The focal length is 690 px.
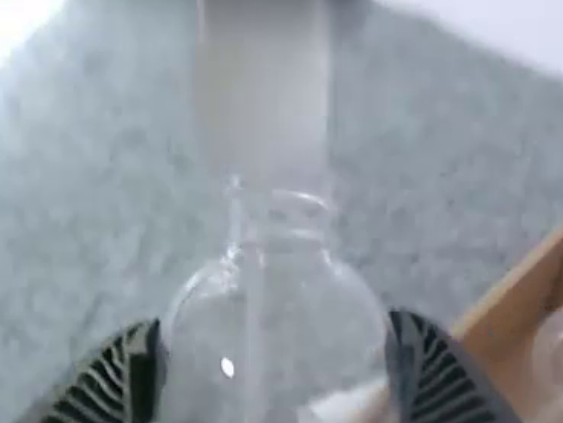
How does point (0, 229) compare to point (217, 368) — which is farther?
point (0, 229)

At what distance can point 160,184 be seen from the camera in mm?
395

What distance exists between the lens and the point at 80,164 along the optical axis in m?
0.41

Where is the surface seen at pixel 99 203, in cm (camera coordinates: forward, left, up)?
(38.2, 9.9, 0.4)

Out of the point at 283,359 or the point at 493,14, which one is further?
the point at 493,14

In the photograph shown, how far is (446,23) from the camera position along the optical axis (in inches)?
22.96

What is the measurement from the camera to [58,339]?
0.31 meters

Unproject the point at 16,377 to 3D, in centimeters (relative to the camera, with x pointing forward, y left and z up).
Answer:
(29.5, 11.1, -6.9)

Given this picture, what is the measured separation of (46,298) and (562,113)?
0.39m

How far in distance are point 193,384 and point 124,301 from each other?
216 millimetres

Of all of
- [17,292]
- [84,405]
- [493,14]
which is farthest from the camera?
[493,14]

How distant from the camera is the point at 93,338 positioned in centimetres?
31.2

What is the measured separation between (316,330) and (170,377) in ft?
0.09

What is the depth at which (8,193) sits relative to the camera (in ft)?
1.26

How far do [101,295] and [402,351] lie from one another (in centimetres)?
23.7

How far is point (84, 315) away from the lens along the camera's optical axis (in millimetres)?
321

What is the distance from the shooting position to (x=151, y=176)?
0.40 metres
